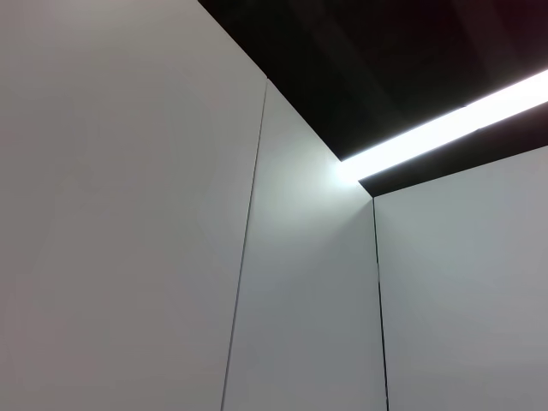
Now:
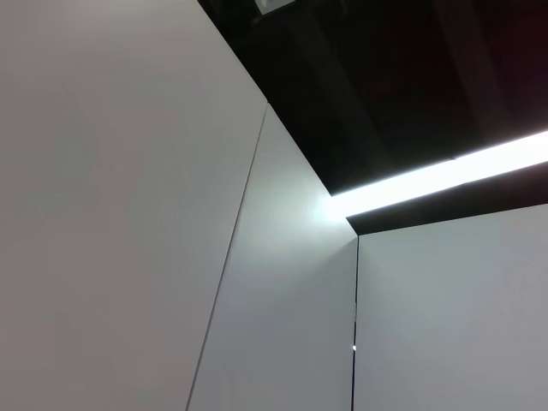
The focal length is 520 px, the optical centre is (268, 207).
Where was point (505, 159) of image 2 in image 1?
[516, 100]
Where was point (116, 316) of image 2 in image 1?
[147, 307]
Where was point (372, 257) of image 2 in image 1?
[389, 217]
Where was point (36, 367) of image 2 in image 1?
[79, 363]
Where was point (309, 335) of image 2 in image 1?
[334, 301]
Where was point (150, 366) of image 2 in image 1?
[184, 349]
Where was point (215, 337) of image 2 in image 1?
[243, 315]
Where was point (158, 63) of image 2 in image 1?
[154, 57]
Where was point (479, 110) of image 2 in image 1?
[484, 53]
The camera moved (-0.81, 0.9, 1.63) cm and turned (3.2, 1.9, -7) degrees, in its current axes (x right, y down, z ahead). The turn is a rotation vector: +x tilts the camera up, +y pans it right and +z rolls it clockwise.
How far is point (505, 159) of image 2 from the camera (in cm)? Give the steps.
Same point in image 1: (516, 100)
Lens distortion: small
With the camera's turn undone = (516, 100) rotated by (-3.2, -1.9, 7) degrees = (502, 160)
Shift in x = 502 - 505 = -3 px, too small to triangulate
Depth by eye: about 257.2 cm
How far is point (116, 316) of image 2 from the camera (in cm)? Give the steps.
Same point in image 1: (147, 307)
Lens distortion: small
With the camera's turn undone = (147, 307) rotated by (-3.2, -1.9, 7) degrees = (114, 321)
Shift in y = 321 - 316 = 5 px, too small to triangulate
Depth by eye: about 48.8 cm
